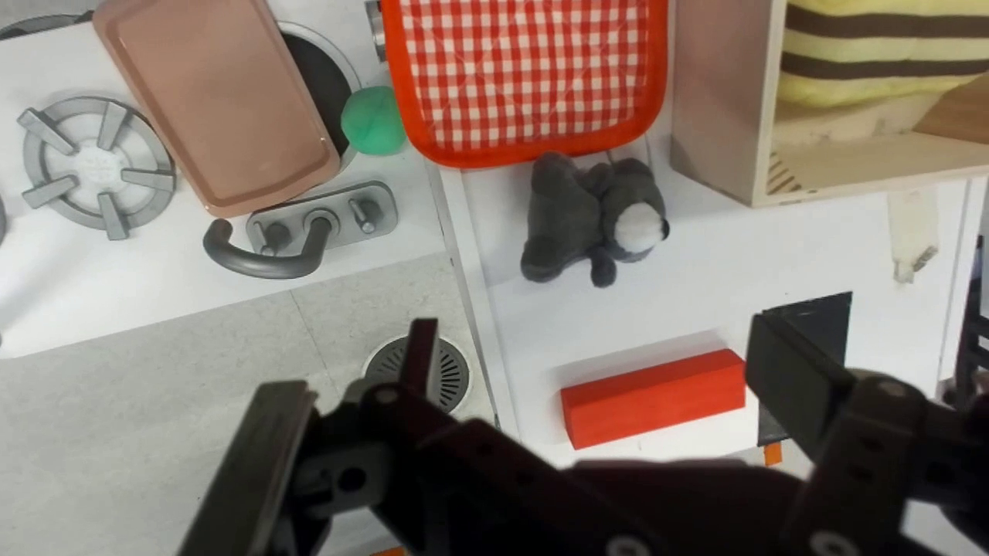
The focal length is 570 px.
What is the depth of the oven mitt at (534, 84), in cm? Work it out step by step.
True size: about 10.7 cm
Endpoints: (393, 84), (666, 84)
Size in pixels = 666 - 393 = 273 px
Distance from the camera = focal length * true size / size in pixels = 570 * 10.7 / 273 = 22.3 cm
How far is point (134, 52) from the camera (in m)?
0.53
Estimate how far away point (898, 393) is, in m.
0.11
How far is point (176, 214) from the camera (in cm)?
59.0
